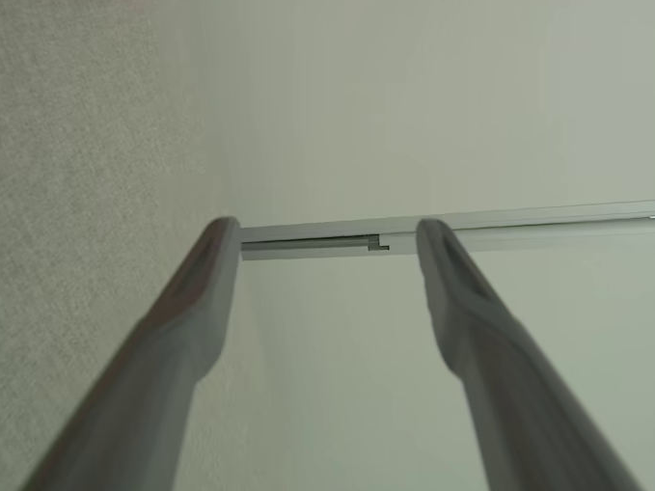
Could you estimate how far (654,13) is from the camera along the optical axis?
569 millimetres

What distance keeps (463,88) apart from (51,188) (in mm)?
570

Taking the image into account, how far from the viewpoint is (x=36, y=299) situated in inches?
7.59

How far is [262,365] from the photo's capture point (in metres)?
0.512

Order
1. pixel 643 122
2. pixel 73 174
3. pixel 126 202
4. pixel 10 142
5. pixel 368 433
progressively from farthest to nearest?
pixel 368 433, pixel 643 122, pixel 126 202, pixel 73 174, pixel 10 142

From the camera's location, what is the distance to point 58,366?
0.669 ft

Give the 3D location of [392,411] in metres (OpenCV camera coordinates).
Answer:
(0.128, 0.323, 0.957)

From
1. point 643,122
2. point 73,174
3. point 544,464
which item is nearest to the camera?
point 544,464

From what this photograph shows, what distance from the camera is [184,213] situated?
32.9 cm

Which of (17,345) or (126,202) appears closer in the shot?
(17,345)

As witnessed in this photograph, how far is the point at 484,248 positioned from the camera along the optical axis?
0.759 m

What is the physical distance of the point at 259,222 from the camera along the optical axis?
30.68 inches

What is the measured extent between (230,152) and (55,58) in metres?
0.519

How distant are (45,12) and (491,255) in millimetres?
699

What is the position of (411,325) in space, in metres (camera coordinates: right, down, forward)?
(0.150, 0.141, 0.852)

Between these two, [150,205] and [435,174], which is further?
[435,174]

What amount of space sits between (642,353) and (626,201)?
0.306 metres

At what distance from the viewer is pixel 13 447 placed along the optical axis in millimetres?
181

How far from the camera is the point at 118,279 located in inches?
9.68

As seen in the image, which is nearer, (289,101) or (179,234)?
(179,234)

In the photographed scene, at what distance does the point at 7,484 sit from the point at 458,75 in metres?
0.630

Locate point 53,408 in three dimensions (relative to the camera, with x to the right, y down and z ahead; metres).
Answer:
(-0.111, 0.066, 0.201)

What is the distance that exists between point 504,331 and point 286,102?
645 millimetres
